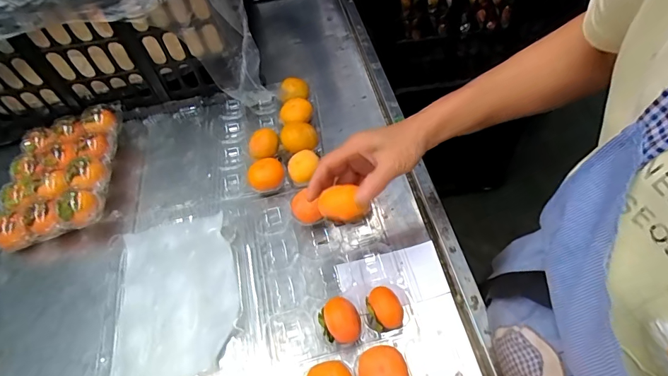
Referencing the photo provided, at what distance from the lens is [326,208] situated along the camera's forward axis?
39.7 cm

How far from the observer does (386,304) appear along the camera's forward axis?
1.392ft

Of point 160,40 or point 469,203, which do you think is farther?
point 469,203

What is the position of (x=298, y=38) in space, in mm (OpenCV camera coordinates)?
(-68, -290, 788)

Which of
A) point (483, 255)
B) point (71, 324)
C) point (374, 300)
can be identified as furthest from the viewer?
point (483, 255)

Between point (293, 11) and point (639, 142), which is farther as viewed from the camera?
point (293, 11)

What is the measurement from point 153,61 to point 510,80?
518mm

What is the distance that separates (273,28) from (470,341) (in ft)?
2.20

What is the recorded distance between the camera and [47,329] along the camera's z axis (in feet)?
1.61

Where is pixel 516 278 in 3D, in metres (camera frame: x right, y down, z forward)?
(0.175, 0.087, 0.376)

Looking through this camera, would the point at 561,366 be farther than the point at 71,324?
No

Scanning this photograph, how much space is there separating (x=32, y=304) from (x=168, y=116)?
0.34 metres

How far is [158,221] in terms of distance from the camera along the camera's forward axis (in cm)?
56.2

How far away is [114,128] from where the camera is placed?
2.045 feet

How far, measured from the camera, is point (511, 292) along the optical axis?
0.37 metres

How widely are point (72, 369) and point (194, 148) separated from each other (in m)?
0.38

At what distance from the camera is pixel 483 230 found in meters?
1.34

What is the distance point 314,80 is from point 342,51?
0.287 feet

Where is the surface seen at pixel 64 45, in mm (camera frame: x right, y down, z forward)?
(-379, -201, 583)

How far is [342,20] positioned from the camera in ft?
2.61

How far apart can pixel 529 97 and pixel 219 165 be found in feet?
1.39

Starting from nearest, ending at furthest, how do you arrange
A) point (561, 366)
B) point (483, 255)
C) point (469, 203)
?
point (561, 366) → point (483, 255) → point (469, 203)

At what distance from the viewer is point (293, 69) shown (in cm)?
73.5
